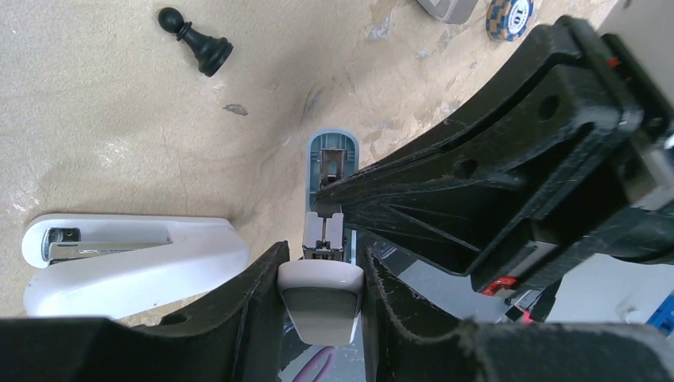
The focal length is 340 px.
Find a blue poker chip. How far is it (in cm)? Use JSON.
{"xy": [506, 31], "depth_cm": 28.1}
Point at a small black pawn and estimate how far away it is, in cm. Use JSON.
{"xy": [211, 49], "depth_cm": 16.3}
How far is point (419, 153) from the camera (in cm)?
14.2
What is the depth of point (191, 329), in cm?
6.1
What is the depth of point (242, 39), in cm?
18.4
